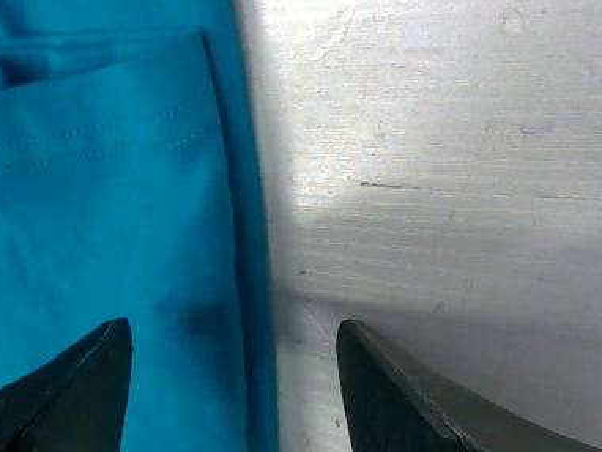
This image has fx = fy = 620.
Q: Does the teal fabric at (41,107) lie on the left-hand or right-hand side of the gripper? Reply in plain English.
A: The teal fabric at (41,107) is positioned to the gripper's left.
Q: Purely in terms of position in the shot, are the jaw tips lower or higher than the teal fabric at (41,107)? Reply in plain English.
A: The jaw tips are lower in the shot.
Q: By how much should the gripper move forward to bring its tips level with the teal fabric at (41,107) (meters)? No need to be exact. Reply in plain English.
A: Counting only the direction the gripper points, the teal fabric at (41,107) is ahead of the jaw tips by 0.06 meters.
